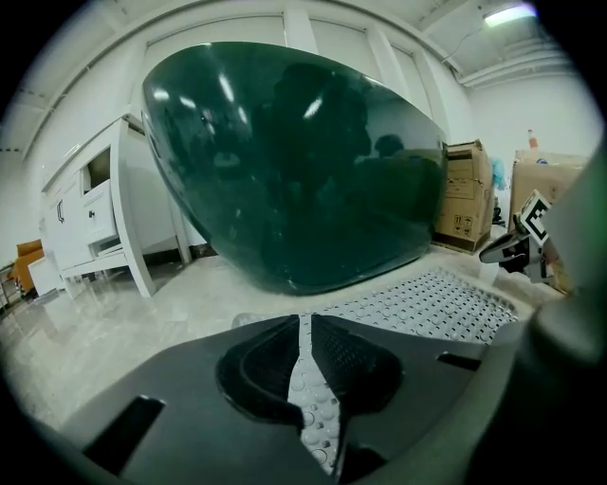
Checking the point at (236, 282) against the point at (285, 262), the farther from the camera turns out to be the point at (236, 282).
Relative to the camera, the point at (333, 299) sits at a depth of 376 millimetres.
The point at (223, 277) has a depth from the camera of 558 millimetres.
Along the camera's viewing axis, the point at (366, 312) is 295 millimetres out.
The distance separating the point at (285, 262) and the point at (333, 299) is roughly 173 millimetres.
